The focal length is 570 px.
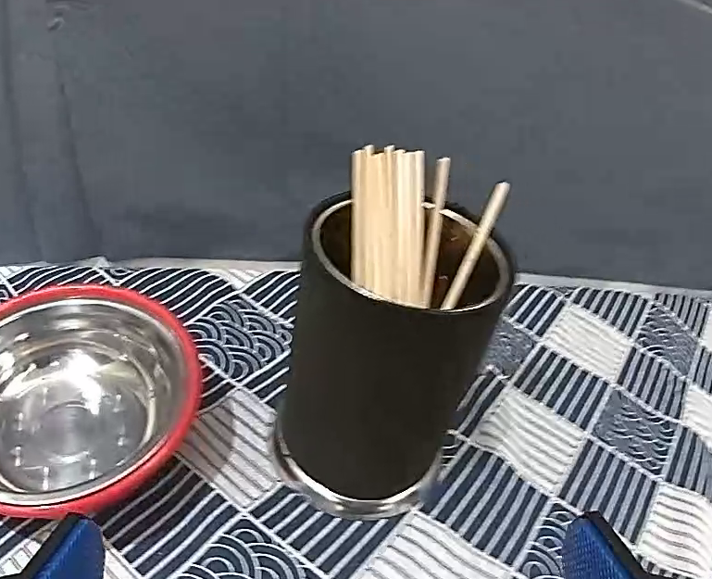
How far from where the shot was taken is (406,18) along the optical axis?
1.237 ft

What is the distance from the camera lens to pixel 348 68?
0.398 meters

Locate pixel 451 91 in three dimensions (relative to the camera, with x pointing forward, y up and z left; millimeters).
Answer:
(419, 154, -74)

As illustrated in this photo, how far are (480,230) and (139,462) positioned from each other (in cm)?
21.5

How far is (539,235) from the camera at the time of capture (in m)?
0.527

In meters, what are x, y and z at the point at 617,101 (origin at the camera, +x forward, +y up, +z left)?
(0.435, 0.166, -0.223)

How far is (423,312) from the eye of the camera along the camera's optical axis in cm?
24.1

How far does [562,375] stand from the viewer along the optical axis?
464mm

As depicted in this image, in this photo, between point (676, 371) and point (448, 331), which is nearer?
point (448, 331)

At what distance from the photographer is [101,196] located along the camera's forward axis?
0.434 m

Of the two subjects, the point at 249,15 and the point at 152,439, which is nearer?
the point at 152,439

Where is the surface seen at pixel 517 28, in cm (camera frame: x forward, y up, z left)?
(38.9, 20.0, -12.2)

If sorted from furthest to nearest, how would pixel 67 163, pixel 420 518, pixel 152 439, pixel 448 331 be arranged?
pixel 67 163
pixel 420 518
pixel 152 439
pixel 448 331

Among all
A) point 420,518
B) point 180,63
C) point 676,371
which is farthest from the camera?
point 676,371

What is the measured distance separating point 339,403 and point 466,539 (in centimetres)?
13.4

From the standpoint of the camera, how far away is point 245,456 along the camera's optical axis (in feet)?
1.160

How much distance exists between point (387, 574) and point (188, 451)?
0.483ft

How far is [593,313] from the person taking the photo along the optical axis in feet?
1.758

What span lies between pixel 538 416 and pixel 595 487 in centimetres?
7.3

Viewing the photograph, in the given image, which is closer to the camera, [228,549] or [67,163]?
[228,549]

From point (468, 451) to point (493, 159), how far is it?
241 millimetres

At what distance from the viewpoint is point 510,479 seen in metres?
0.371

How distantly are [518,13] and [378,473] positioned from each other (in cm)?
33.9
